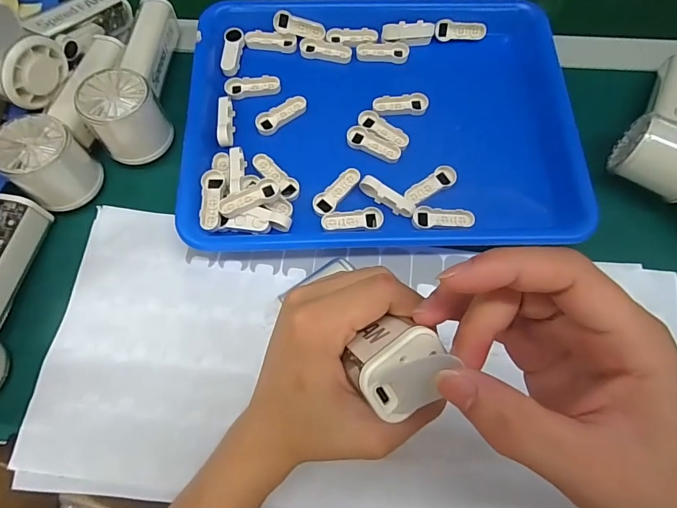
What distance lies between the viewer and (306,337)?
7.27 inches

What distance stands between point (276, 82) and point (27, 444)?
1.126 feet

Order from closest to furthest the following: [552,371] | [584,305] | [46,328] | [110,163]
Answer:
1. [584,305]
2. [552,371]
3. [46,328]
4. [110,163]

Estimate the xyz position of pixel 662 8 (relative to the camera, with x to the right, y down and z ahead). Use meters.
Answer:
(0.399, -0.303, 0.467)

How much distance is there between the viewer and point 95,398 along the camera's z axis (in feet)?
0.987

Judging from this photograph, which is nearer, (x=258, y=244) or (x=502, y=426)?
(x=502, y=426)

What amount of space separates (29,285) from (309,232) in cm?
22.2

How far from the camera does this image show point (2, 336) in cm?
30.7

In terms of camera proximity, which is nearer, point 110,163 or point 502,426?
point 502,426

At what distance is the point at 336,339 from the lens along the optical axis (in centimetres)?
18.5

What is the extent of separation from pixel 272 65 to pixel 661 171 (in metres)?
0.348

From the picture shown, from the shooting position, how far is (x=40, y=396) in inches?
11.91

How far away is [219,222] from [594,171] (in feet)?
1.108

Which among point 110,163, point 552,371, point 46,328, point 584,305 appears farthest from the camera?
point 110,163

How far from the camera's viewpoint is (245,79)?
36.3 cm

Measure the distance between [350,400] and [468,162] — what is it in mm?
253

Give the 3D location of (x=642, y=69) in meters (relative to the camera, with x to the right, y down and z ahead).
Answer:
(0.304, -0.184, 0.384)

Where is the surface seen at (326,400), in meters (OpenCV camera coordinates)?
(-0.005, 0.066, 0.186)

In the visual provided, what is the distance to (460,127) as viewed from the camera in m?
0.361

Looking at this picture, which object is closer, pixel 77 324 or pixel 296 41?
pixel 77 324

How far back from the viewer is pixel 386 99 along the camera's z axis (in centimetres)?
36.1

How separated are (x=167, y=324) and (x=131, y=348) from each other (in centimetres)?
3.1

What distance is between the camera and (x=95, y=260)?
33.2 centimetres
